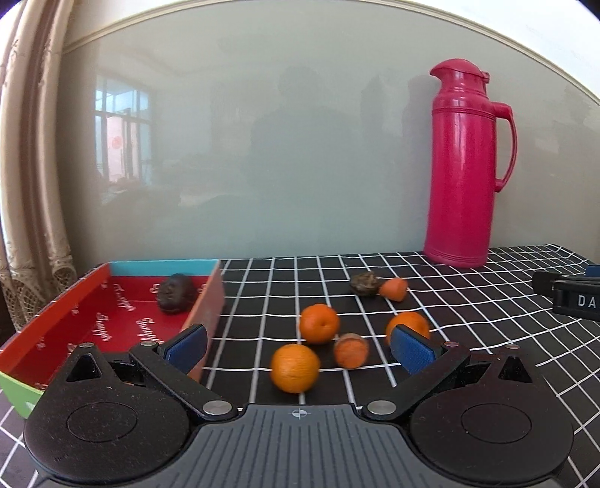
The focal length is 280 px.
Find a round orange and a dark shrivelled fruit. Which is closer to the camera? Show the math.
Round orange: at (294, 363), depth ~ 19.8 cm
Dark shrivelled fruit: at (178, 292), depth ~ 31.1 cm
Compare the depths: 19.8 < 31.1
Answer: round orange
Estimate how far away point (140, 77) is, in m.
0.415
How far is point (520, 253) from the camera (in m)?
0.509
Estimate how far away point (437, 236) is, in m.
0.477
